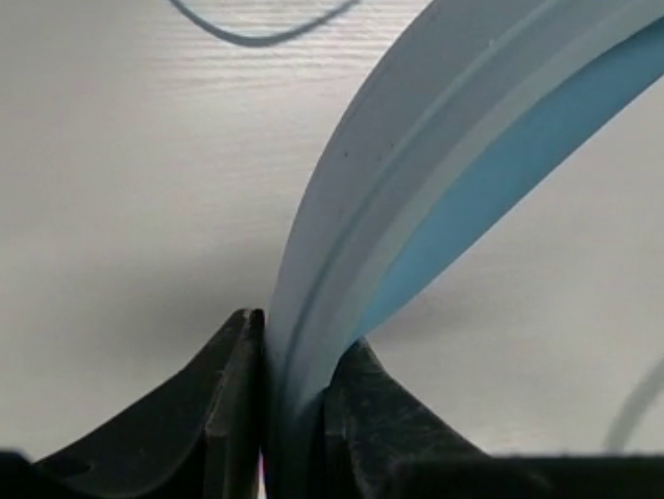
1. What is the distance between pixel [208, 154] and pixel [559, 294], measured point to point? I need it in centimetres.
Approximately 17.6 centimeters.
2. Depth estimate for pixel [346, 198], please. I need it in centimetres.
I'd say 10.2 centimeters.
3. What's the distance to pixel [313, 248] from the camera position? I need it in centimetres.
About 10.5 centimeters from the camera.
4. Please report the distance between the lens and pixel [559, 294]. I need it in centimetres.
Maybe 35.6 centimeters.
5. What's the distance from my viewpoint to pixel [100, 321]? I need it in centimetres.
Depth: 29.7 centimeters.
